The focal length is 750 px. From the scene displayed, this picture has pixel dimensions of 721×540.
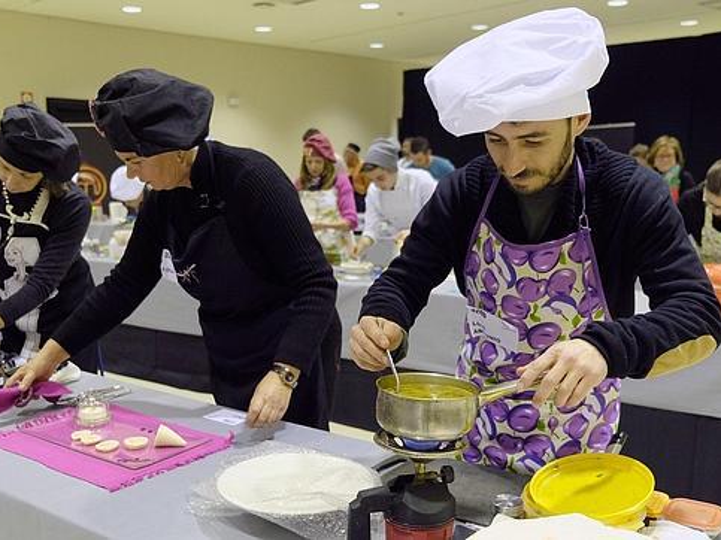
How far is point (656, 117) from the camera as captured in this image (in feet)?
32.4

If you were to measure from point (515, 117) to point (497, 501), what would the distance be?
1.76ft

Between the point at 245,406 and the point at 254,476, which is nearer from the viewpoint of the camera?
the point at 254,476

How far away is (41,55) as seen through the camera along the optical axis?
24.1ft

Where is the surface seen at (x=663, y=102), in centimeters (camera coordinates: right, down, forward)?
(385, -214, 982)

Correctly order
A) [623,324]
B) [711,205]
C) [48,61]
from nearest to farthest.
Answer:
[623,324], [711,205], [48,61]

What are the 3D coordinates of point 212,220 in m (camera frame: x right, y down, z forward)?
(-0.31, -0.10, 1.54)

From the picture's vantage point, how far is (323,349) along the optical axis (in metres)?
1.74

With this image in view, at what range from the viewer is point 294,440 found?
1381 millimetres

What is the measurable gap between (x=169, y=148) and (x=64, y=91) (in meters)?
7.00

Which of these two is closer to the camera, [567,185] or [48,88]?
[567,185]

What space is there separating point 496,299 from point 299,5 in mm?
6098

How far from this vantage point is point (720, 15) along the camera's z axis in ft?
25.8

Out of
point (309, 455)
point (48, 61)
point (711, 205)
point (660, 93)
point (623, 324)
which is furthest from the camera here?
point (660, 93)

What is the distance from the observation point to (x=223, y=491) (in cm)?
106

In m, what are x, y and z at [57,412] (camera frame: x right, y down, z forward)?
(-0.62, 0.29, 1.50)

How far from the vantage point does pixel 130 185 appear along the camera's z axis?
487 centimetres

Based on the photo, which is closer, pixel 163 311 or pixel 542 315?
pixel 542 315

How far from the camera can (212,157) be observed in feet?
5.02

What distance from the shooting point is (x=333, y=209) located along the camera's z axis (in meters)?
4.35

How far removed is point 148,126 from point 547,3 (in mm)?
6188

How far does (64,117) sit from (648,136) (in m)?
7.17

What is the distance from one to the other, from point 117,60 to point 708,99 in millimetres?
7025
